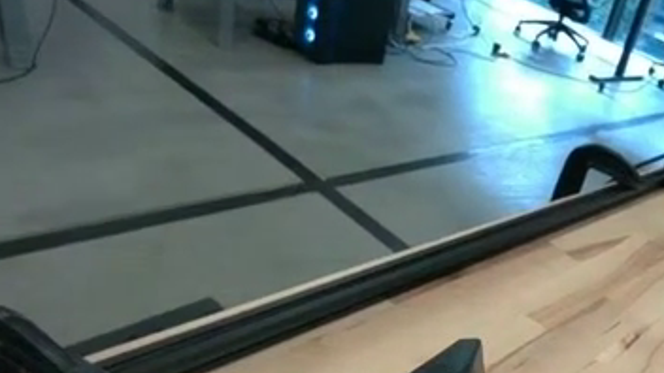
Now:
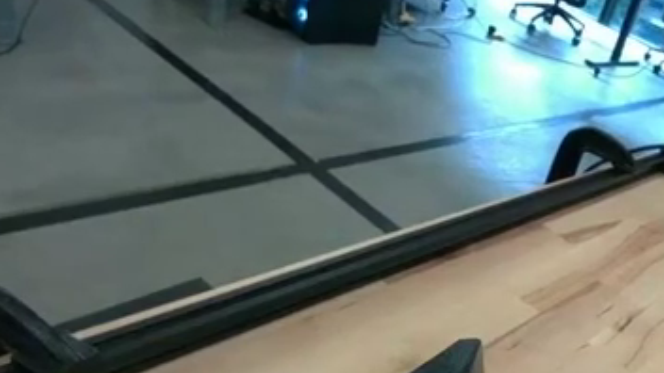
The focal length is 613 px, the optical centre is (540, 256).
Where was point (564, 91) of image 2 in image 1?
[569, 106]
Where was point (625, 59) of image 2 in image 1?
[629, 74]
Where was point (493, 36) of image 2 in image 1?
[498, 54]
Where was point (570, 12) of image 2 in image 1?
[574, 28]
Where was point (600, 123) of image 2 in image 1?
[605, 138]
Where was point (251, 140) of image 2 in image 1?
[259, 159]
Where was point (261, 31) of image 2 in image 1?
[269, 51]
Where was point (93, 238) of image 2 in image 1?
[104, 258]
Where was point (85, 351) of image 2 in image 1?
out of view
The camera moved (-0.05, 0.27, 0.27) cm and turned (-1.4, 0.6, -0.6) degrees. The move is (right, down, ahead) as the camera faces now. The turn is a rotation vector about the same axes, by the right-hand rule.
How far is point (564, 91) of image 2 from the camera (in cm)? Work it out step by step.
Match in image 1: (569, 106)
Lens distortion: small
Without the rotation = (569, 106) rotated by (1.4, -0.6, 0.6) degrees = (564, 90)
Parallax in y = 90 - 91 = -1 px, too small to triangulate
Depth ≈ 378.1 cm
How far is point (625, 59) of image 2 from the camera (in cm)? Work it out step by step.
Match in image 1: (629, 74)
Lens distortion: small
Without the rotation = (629, 74) rotated by (1.4, -0.6, 0.6) degrees = (625, 59)
Parallax in x = 625 - 625 = 0 px, too small to triangulate
Depth ≈ 481.7 cm
